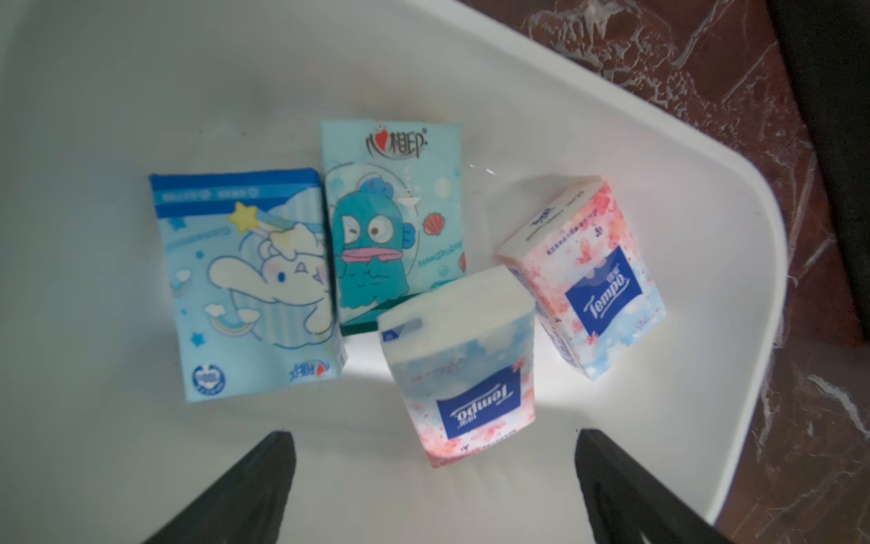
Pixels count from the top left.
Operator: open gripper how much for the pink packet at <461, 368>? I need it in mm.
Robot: around 49 millimeters
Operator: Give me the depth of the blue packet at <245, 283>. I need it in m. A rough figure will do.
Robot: around 0.10 meters
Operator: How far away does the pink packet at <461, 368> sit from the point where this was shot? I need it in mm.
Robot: around 101 millimeters
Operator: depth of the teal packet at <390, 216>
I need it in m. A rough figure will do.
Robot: around 0.11 meters
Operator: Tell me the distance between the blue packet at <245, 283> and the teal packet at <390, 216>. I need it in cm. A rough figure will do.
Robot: around 5 centimeters
